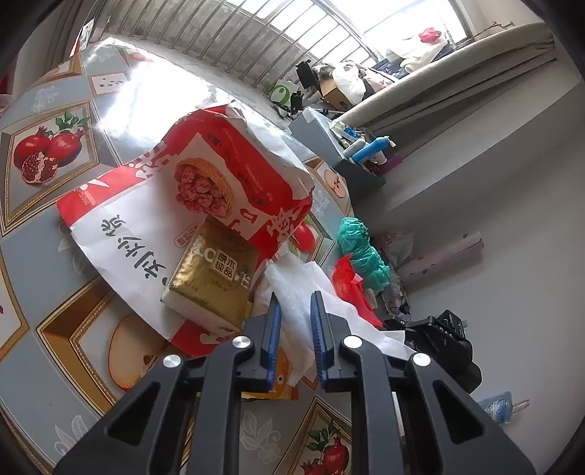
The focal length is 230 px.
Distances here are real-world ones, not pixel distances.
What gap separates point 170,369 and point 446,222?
6.257 ft

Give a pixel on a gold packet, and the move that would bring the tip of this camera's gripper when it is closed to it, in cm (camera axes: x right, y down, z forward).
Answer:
(212, 278), offset (-5.1, -1.6, 0.7)

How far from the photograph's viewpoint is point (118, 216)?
13.7 centimetres

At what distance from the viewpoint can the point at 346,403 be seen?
0.699 feet

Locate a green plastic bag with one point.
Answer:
[360, 252]

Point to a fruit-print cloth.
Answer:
(55,263)

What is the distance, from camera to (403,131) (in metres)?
1.192

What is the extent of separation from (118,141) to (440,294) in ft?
6.205

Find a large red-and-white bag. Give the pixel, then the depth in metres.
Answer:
(205, 190), 0.201 metres

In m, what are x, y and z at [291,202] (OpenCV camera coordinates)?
(-0.001, -0.036, 0.175)

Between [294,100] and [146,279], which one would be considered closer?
[146,279]

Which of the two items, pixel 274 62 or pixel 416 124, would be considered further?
pixel 274 62

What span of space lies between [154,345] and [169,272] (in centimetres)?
5.5

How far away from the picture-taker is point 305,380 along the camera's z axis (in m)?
0.195

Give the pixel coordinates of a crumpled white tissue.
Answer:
[307,289]

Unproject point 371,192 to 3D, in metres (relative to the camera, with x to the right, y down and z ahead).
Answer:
(0.492, -0.351, 1.329)

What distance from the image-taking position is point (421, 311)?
1539 millimetres

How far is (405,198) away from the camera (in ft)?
4.033

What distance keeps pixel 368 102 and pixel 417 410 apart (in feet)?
4.483

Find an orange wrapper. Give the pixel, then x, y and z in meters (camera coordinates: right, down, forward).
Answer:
(283,376), at (-0.007, 0.107, 0.166)

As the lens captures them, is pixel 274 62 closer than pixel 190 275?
No

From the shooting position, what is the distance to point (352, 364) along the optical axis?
0.072m

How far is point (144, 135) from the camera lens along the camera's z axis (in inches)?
7.25
